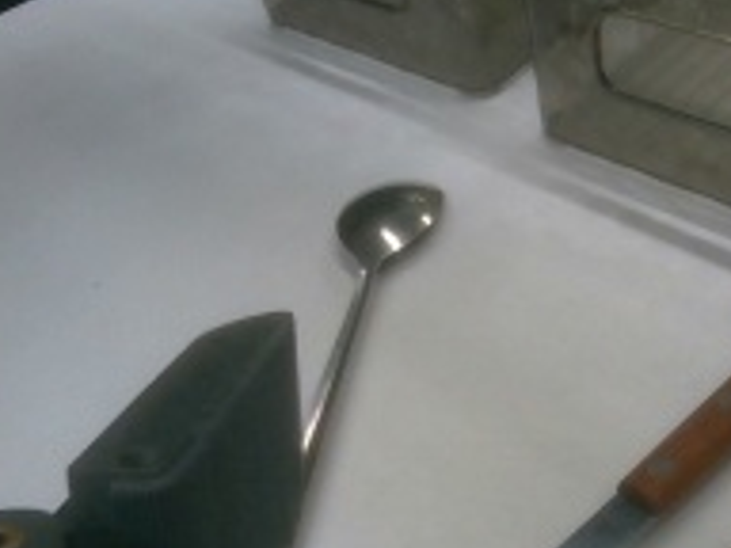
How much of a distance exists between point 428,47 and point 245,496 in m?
0.290

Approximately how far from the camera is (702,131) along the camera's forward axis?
247 millimetres

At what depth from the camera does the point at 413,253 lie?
28.4 cm

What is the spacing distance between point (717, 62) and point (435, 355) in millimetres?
173

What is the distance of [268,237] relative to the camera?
12.20 inches

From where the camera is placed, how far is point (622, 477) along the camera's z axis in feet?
0.668

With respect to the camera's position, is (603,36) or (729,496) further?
(603,36)

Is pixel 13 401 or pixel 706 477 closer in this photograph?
pixel 706 477

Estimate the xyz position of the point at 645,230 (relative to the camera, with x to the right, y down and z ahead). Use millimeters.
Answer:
(92, -15, 264)

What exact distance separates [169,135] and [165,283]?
9.6 cm

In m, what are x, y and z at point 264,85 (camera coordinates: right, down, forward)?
(-0.044, -0.085, 0.388)

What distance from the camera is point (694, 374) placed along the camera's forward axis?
0.219 m

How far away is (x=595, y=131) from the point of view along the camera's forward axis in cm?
28.7

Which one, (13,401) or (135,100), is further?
(135,100)

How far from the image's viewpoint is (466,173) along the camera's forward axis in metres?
0.309

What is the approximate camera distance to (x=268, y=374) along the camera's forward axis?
8.8 cm

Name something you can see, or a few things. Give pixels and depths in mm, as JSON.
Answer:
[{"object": "crossed knife", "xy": [675, 462], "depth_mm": 189}]

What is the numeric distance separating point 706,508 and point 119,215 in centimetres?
24.6
